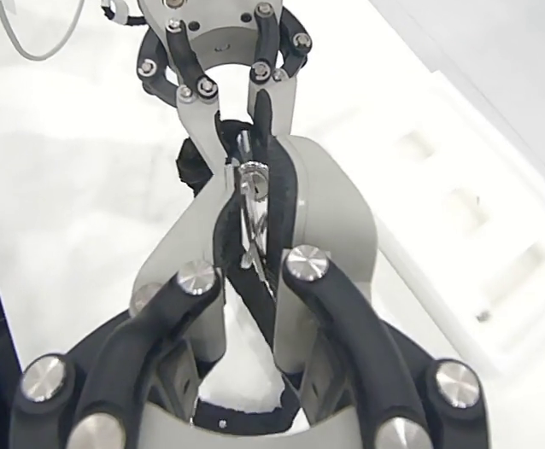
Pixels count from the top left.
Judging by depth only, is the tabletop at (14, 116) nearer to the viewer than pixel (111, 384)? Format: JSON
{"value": false}
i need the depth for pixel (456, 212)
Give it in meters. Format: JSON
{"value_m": 0.474}
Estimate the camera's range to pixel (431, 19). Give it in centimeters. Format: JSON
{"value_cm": 141.2}
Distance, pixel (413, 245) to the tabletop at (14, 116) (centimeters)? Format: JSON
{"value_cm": 49.6}
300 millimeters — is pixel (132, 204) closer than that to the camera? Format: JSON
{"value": false}
